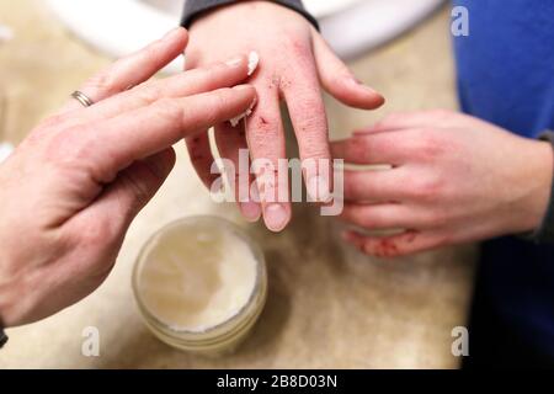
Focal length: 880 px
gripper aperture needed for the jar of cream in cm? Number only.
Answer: 6.9
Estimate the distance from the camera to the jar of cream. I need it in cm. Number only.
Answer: 45.8
